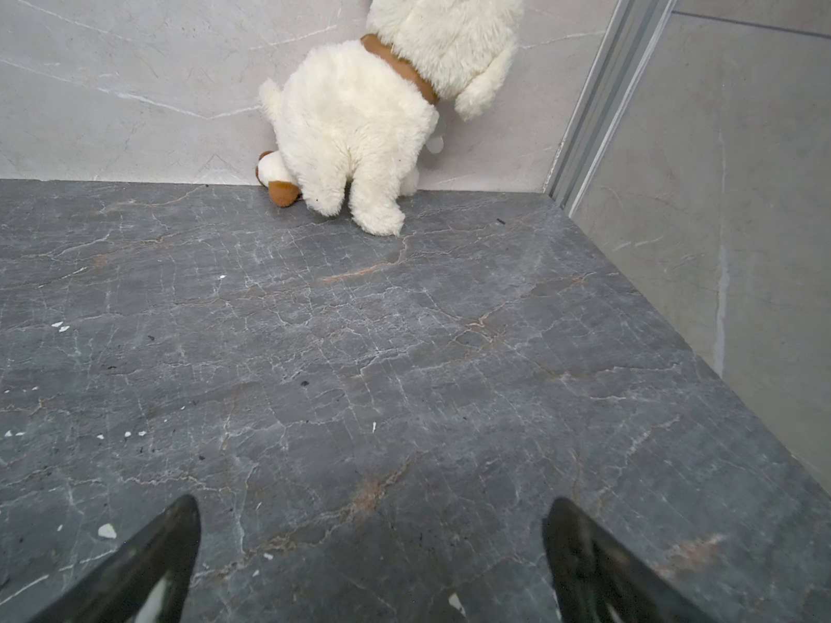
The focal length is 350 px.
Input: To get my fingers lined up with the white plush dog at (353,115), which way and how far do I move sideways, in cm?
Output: left 2.4 cm
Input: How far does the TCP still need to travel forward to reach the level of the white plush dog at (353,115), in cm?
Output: 26.6 cm
